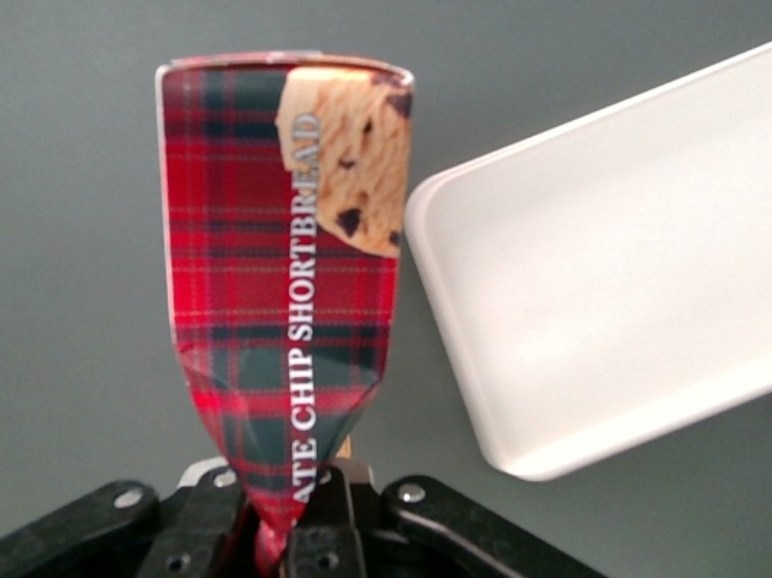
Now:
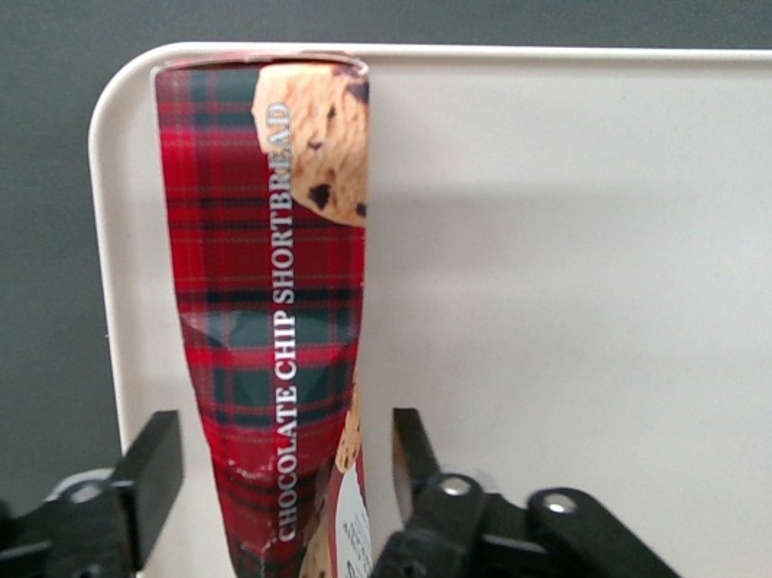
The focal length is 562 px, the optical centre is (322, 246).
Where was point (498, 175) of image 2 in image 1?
[643, 164]
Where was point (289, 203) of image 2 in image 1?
moved
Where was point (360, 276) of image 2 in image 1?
moved
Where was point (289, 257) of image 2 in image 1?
moved
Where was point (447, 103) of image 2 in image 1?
[606, 143]
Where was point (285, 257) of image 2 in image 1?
moved
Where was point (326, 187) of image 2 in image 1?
moved
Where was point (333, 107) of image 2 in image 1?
moved
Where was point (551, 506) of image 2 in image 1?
on the gripper
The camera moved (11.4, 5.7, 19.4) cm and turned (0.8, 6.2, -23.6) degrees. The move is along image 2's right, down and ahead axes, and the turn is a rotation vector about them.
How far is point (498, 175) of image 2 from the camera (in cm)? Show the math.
Match in image 1: (643, 164)
Lens distortion: small
With the camera's turn undone = (643, 164) rotated by (-0.8, -6.2, 23.6) degrees = (572, 292)
Shift in y = 292 − 175 = 117 px
Pixels from centre = 292 − 246 = 46 px
Depth = (focal length × move down − pixels from centre × move ahead) ÷ shift = (562 × 5.7 − 46 × 19.4) ÷ 117 = (3203.4 − 892.4) ÷ 117 = 2311 ÷ 117 = 19.8 cm
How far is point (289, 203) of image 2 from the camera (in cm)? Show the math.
Match in image 1: it moved, so can't triangulate
Estimated depth ≈ 12.1 cm
